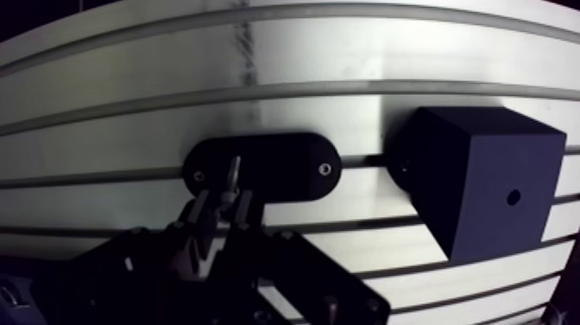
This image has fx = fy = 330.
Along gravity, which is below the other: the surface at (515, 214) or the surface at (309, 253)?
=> surface at (515, 214)
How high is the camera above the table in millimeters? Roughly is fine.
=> 207
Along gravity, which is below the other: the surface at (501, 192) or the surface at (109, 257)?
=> surface at (501, 192)
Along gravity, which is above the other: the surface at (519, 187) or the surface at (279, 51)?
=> surface at (519, 187)
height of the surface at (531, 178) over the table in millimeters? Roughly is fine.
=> 70
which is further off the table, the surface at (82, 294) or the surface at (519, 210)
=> surface at (82, 294)
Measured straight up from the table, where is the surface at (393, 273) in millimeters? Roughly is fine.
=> 0
